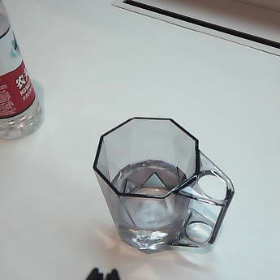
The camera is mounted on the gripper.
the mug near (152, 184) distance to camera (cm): 34
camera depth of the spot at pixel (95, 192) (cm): 37
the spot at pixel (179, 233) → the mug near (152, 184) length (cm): 5
